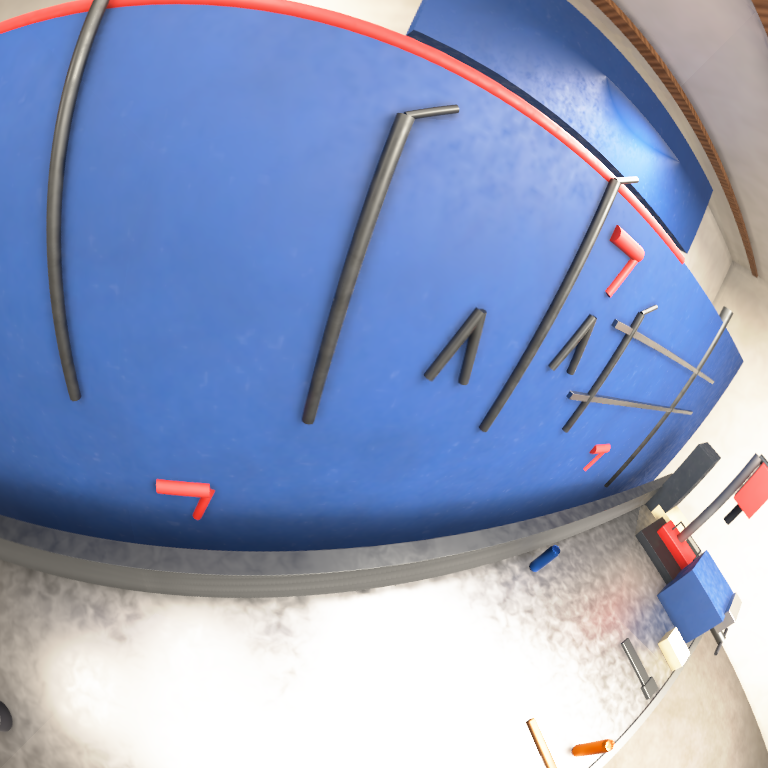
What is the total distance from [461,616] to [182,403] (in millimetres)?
1215

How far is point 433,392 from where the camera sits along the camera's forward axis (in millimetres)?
964

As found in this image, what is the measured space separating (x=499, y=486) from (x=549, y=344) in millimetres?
792

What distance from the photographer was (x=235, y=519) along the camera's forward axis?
43.29 inches

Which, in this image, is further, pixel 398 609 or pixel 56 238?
pixel 398 609

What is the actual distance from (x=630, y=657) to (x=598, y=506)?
87.9cm

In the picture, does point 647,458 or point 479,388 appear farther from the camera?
point 647,458

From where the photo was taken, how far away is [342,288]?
0.669 metres

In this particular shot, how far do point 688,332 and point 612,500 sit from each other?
105.5cm

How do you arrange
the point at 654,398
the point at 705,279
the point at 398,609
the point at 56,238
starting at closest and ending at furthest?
the point at 56,238, the point at 398,609, the point at 654,398, the point at 705,279

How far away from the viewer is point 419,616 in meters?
1.038

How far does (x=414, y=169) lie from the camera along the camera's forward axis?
571 mm

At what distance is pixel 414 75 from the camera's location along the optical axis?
44.4cm

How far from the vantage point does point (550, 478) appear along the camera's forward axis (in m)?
1.647

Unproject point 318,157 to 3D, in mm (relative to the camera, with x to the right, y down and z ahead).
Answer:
(-119, -411, 513)

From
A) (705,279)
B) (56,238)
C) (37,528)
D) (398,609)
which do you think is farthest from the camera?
(705,279)

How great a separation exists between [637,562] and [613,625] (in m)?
0.616

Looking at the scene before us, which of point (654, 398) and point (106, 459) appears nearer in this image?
point (106, 459)

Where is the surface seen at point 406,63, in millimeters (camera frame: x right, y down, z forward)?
(41, -590, 425)

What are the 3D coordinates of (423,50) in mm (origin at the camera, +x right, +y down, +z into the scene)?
(73, -617, 408)

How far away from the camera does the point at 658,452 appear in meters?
2.300

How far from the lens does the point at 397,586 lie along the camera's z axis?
1123mm

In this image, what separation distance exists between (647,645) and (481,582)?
3.762 ft
